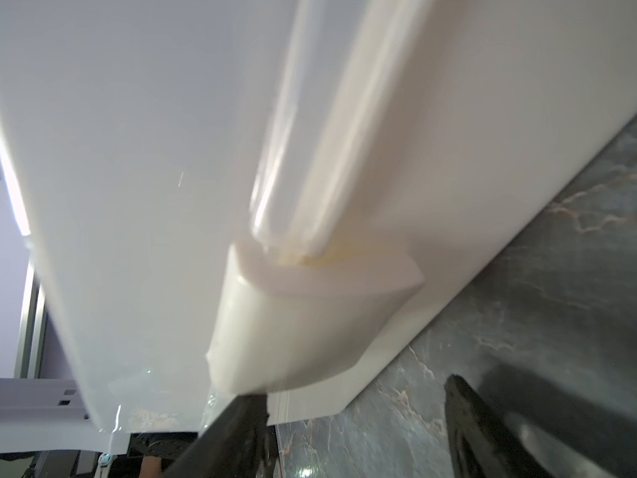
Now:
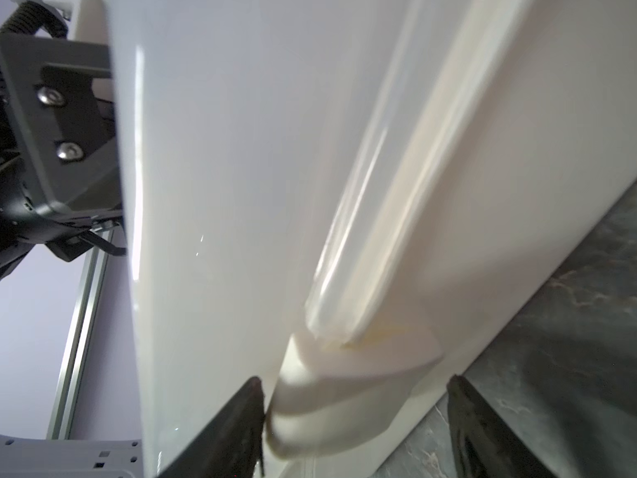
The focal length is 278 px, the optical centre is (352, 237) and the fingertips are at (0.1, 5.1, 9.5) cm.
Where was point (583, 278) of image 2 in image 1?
[593, 199]
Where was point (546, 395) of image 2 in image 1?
[532, 331]
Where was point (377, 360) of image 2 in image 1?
[346, 283]
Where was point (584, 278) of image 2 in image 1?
[594, 199]
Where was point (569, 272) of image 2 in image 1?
[576, 194]
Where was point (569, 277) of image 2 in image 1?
[575, 200]
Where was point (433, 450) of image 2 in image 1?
[403, 388]
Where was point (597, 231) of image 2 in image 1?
[617, 143]
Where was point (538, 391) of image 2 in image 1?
[523, 327]
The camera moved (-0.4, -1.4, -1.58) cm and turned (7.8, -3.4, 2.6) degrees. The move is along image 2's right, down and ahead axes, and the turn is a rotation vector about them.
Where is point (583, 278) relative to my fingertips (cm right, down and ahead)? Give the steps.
Match in image 1: (593, 199)
Lens distortion: small, but non-square pixels can throw off triangulation
Estimated depth ≈ 8.4 cm
Right of the camera = (x − centre x) × depth / focal length = (583 − 352) × 8.4 / 278 = 7.0 cm
Down from the camera = (y − centre y) × depth / focal length = (278 − 237) × 8.4 / 278 = 1.2 cm
From the fingertips = (right, down, depth) − fingertips = (7.0, 1.2, 8.4) − (0.1, 5.1, 9.5) = (6.9, -3.9, -1.1) cm
Is that point where the fingertips would close? no
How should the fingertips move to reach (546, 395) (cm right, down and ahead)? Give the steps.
Match in image 1: (532, 331)
Lens distortion: small
Without the rotation = (532, 331) rotated by (-7.8, 3.4, -2.6) degrees = (573, 371)
Parallax in x = 573 − 546 = 27 px
Pixels from centre = 573 − 352 = 221 px
Depth = (focal length × move right − pixels from centre × move ahead) / parallax = (278 × (-0.4) − 221 × (-1.58)) / 27 = (-111.2 − (-349.18)) / 27 = 237.98 / 27 = 8.8 cm
Right of the camera ≈ 6.2 cm
Down from the camera ≈ 4.7 cm
From the fingertips = (right, down, depth) − fingertips = (6.2, 4.7, 8.8) − (0.1, 5.1, 9.5) = (6.1, -0.4, -0.7) cm
Is that point where the fingertips would close? no
